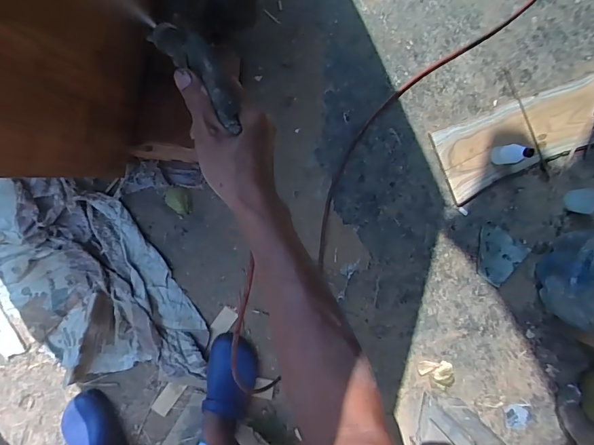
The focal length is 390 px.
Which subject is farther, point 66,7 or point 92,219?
point 92,219

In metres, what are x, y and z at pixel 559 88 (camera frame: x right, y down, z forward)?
(0.635, -0.325, 0.954)

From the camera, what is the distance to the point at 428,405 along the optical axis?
2.777ft

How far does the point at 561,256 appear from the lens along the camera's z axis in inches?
37.56

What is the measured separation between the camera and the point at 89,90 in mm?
627

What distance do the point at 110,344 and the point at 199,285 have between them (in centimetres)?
25.1

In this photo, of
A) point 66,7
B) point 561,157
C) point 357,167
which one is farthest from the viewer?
point 561,157

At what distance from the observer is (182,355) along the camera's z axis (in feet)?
3.111

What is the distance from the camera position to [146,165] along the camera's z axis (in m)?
0.922

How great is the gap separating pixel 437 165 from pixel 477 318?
388 mm

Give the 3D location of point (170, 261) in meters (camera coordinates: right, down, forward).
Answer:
(-0.310, 0.096, 0.968)

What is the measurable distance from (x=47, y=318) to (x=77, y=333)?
0.246ft

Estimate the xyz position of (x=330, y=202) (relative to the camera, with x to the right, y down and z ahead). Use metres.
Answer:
(0.077, -0.046, 0.912)

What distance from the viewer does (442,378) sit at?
0.966 meters

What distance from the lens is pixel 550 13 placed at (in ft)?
3.099

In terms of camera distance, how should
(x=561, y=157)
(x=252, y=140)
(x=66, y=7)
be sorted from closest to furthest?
1. (x=252, y=140)
2. (x=66, y=7)
3. (x=561, y=157)

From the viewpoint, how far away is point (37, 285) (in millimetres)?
893

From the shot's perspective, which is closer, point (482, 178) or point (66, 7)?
point (66, 7)

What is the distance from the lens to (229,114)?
36.1cm

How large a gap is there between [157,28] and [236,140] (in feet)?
0.470

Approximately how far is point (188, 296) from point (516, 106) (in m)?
0.920

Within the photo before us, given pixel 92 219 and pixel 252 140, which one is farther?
pixel 92 219

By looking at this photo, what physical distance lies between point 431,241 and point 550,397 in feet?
1.704
